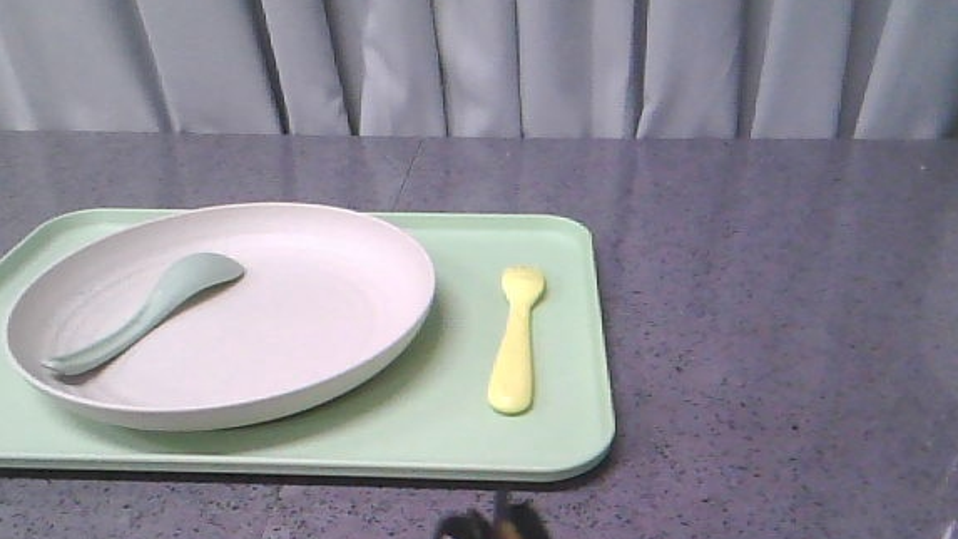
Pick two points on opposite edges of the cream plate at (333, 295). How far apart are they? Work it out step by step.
Actual span ≈ 21.7 cm
Edge pixels: (9, 352), (433, 281)
Span in the image = √((433 - 9)² + (352 - 281)²) = 430 px
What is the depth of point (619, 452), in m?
0.382
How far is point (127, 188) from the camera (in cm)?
67.1
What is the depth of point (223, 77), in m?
0.732
